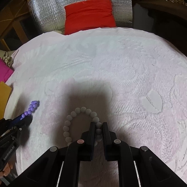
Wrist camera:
- What's the 3D distance the point at (x=149, y=132) to the point at (x=82, y=37)?
- 42 cm
- closer one? the point at (x=147, y=150) / the point at (x=149, y=132)
- the point at (x=147, y=150)
- How far back from the lens is the point at (x=110, y=111)?
- 14 cm
- Please compare the point at (x=82, y=37) and the point at (x=46, y=110) and say which is nearer to the camera.
- the point at (x=46, y=110)
- How far into the scene is the point at (x=125, y=71), counting from the camera?
- 18 cm
